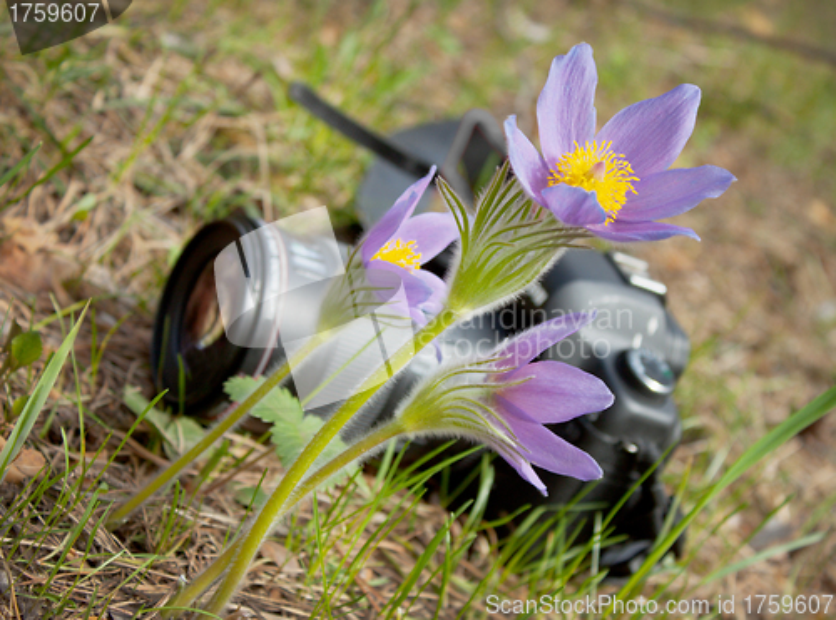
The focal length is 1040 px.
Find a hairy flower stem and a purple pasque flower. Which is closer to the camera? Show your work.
Hairy flower stem: at (213, 435), depth ≈ 29.7 cm
Purple pasque flower: at (611, 157), depth ≈ 25.9 cm
Depths: 25.9 < 29.7
Closer to the camera: purple pasque flower
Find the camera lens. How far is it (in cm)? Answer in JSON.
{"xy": [239, 301], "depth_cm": 32.3}
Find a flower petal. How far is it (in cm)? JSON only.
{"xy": [567, 104], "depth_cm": 25.9}
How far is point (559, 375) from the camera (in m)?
0.260
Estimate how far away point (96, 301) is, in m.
0.397
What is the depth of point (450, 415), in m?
0.263
